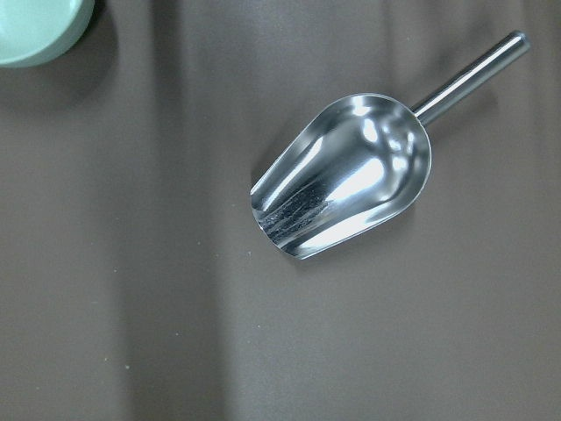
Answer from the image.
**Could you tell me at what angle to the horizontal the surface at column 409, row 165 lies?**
28 degrees.

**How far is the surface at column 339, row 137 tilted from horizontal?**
8 degrees.

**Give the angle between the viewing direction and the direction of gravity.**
1 degree.

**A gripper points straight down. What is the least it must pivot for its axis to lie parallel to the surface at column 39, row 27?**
88 degrees.

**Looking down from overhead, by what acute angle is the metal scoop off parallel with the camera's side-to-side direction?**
44 degrees.

